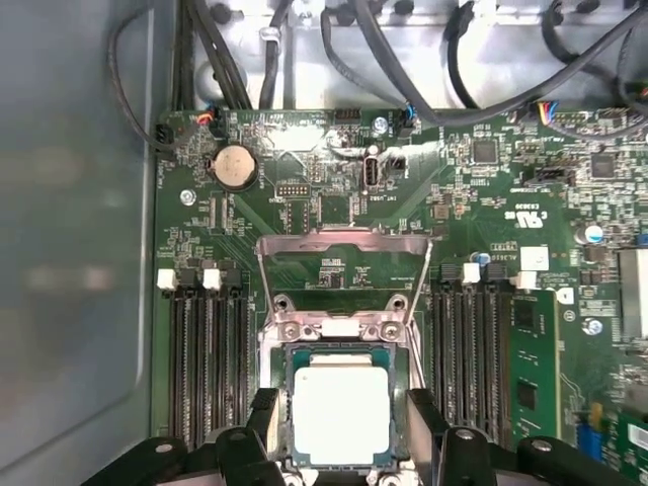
**Question:** Does point [19, 366] or the cpu located at [342, 420] sit farther from the camera?
**Answer:** The cpu located at [342, 420]

**Question:** distance from camera to the cover located at [344, 240]?
**Answer:** 193 mm

**Question:** Estimate the distance that separates the cover located at [344, 240] and point [290, 264].
**Answer:** 29 mm

**Question:** Tell me the distance between the camera and point [336, 259].
**Answer:** 194 mm

**Question:** Would point [290, 264] be more than 400 mm from the camera in this shot? Yes or no?
**Answer:** No

**Question:** I want to know how far point [362, 167] is from the camera.
**Answer:** 188 mm

